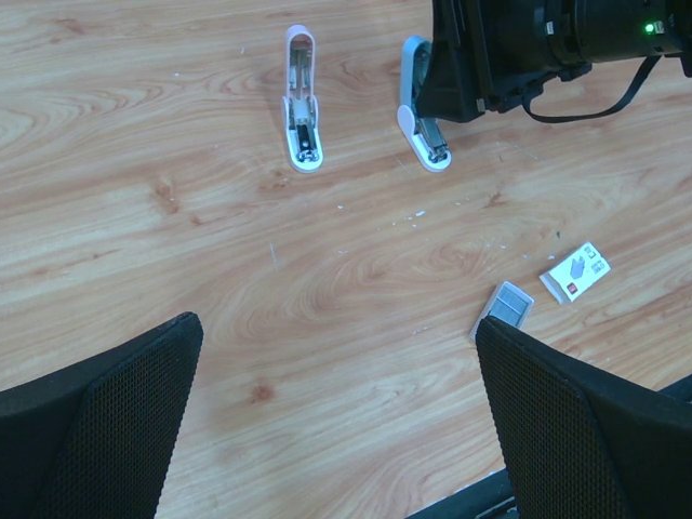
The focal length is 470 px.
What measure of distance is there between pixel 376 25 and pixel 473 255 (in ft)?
0.824

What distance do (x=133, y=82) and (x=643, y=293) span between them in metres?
0.488

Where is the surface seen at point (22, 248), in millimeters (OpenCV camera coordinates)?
(-234, -8, 331)

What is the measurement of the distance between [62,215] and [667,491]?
0.386 m

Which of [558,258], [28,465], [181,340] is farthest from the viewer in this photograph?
[558,258]

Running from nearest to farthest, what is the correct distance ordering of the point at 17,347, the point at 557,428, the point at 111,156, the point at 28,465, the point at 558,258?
the point at 28,465, the point at 557,428, the point at 17,347, the point at 111,156, the point at 558,258

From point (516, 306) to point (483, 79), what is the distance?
181 millimetres

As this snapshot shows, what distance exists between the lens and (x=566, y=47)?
27.5 centimetres

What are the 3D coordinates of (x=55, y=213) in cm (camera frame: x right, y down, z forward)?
(-21.7, -3.4, 34.3)

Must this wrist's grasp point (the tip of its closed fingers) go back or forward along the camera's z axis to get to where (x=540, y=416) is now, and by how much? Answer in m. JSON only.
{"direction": "back", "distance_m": 0.048}

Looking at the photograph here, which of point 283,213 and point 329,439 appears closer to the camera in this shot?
point 329,439

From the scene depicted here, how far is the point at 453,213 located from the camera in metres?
0.413

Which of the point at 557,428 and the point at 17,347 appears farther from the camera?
the point at 17,347

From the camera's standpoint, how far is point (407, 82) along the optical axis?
0.404m

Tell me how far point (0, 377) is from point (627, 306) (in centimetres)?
49.6

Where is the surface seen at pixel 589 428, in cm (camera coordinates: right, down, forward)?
(4.3, 3.0, 8.2)

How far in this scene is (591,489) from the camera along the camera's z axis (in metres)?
0.081

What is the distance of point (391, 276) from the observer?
381 millimetres

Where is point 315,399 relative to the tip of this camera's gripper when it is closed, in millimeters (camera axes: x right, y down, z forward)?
(-20, 82, 189)

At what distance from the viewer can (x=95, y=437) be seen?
85 millimetres

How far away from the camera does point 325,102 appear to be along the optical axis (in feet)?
1.392

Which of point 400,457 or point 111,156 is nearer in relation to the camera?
point 400,457

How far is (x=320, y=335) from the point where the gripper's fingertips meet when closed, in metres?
0.209

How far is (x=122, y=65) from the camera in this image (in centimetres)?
39.5

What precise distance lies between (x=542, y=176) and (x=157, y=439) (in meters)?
0.424

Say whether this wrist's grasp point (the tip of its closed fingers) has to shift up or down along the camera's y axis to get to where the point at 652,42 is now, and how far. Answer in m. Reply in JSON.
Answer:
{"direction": "up", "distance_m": 0.131}

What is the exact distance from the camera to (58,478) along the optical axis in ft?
0.242
